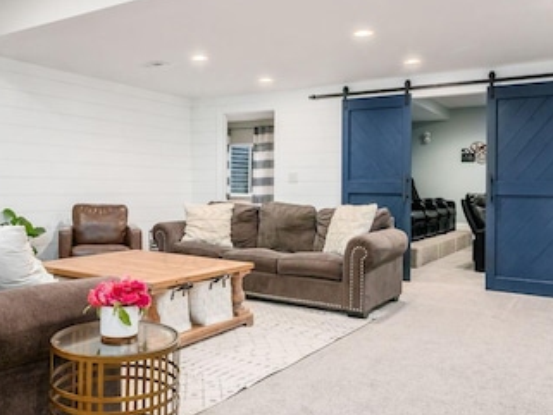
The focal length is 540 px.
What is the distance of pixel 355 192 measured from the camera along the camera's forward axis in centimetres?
677

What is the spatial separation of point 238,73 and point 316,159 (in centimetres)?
153

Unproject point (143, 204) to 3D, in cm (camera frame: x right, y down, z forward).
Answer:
(-177, -3, 724)

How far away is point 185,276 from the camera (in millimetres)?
3557

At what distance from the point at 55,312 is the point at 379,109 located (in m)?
5.38

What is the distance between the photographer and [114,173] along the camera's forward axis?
6.76m

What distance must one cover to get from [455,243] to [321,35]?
574 centimetres

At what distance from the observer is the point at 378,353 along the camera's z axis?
3454mm

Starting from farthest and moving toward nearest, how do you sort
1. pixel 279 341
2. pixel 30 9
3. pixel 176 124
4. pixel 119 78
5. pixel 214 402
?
pixel 176 124 > pixel 119 78 > pixel 30 9 > pixel 279 341 > pixel 214 402

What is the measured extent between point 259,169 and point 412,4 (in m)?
5.61

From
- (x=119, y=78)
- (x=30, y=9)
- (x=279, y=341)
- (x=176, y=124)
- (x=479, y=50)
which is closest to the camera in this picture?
(x=279, y=341)

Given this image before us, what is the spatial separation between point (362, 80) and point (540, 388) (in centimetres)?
463

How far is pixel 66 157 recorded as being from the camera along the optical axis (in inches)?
242

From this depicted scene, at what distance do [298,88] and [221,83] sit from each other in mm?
1027

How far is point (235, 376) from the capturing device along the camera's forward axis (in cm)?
297

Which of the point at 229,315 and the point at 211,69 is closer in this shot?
the point at 229,315

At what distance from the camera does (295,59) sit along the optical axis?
5.74 meters

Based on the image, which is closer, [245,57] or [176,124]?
[245,57]

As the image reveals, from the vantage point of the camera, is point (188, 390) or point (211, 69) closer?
point (188, 390)

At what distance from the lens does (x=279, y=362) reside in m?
3.22

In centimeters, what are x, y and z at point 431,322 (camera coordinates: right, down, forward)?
(125, 94, 433)

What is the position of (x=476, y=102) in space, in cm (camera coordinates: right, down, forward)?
(345, -179, 961)

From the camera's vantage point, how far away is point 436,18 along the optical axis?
434 centimetres
